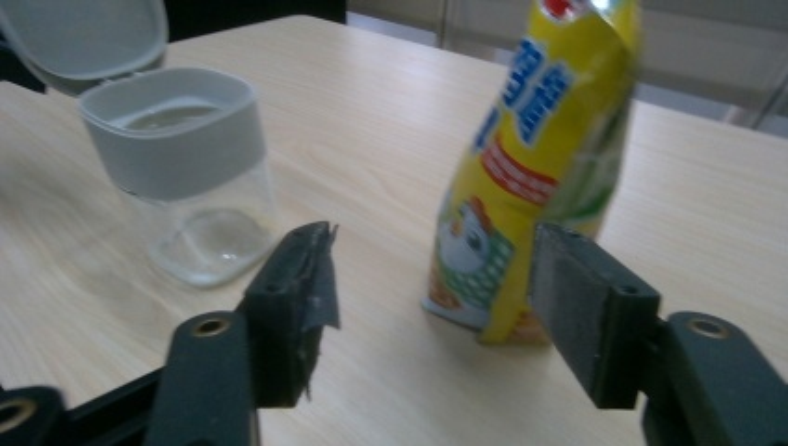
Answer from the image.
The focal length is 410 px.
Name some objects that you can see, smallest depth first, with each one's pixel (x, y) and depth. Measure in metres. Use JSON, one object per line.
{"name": "yellow seasoning packet", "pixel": [549, 147], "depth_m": 0.133}
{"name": "clear jar with lid", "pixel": [184, 149], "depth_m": 0.185}

